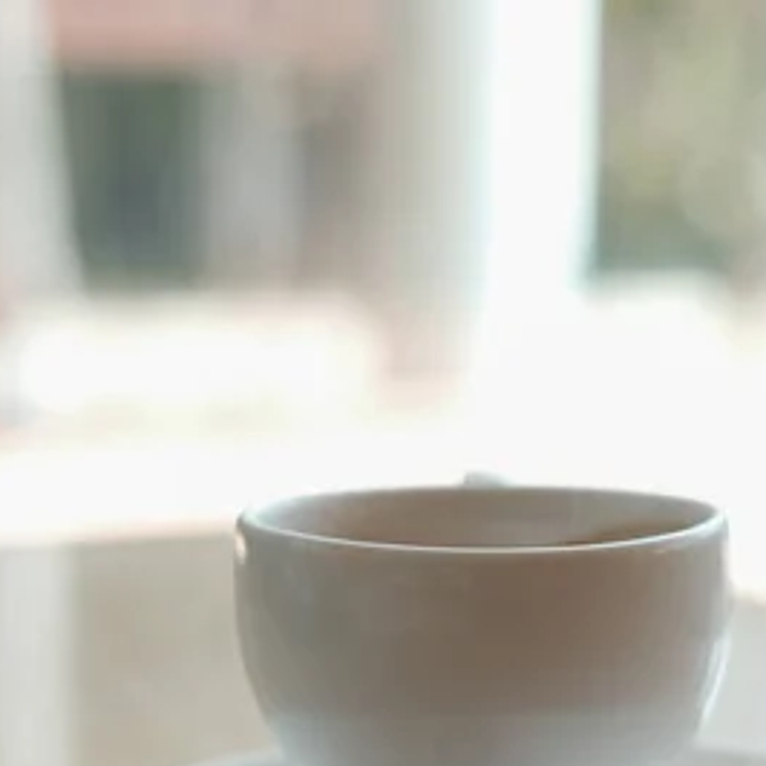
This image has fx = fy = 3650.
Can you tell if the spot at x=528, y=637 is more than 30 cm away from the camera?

yes

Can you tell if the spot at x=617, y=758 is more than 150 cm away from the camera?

no

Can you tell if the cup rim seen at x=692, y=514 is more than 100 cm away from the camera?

no

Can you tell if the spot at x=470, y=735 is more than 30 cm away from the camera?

yes

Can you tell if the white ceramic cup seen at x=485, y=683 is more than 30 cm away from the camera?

yes

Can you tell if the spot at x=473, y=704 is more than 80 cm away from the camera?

no

